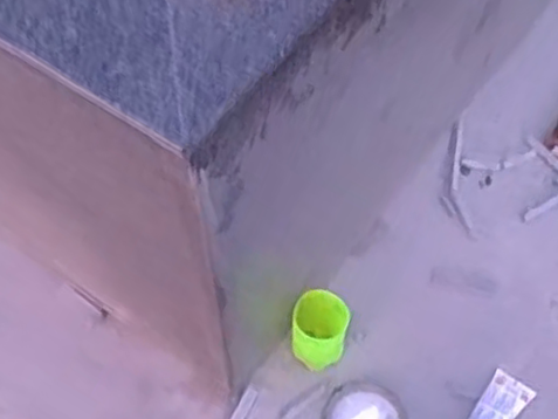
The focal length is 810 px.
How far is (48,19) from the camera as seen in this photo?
0.572 metres

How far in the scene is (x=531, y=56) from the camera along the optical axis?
44.74 inches

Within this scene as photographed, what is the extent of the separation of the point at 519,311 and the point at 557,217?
145 mm

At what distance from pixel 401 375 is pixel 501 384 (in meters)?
0.107

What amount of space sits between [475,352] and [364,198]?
0.213m

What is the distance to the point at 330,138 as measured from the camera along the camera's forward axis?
72.0 cm

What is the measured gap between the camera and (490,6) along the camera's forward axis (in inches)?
37.34

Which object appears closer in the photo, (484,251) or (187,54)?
(187,54)

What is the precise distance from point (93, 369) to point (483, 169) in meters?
0.543

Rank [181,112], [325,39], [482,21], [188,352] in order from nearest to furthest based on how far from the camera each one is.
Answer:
[181,112] → [325,39] → [188,352] → [482,21]

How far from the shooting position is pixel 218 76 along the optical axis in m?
0.542

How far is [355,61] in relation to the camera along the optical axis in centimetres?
66.5

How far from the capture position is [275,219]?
712 millimetres

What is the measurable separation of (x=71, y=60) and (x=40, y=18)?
4.8 centimetres

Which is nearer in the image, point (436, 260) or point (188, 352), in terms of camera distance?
point (188, 352)

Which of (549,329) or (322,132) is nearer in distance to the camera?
(322,132)

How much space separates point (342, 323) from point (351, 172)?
0.166 metres

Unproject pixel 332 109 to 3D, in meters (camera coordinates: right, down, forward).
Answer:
(0.044, -0.083, 0.681)

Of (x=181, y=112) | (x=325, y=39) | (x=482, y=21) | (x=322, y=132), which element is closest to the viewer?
(x=181, y=112)

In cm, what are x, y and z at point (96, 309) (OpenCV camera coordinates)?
(-20.9, 11.5, 92.1)

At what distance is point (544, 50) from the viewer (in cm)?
114.3

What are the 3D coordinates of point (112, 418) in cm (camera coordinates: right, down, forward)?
(-18.2, 22.9, 87.8)

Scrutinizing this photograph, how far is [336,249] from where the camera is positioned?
943 millimetres
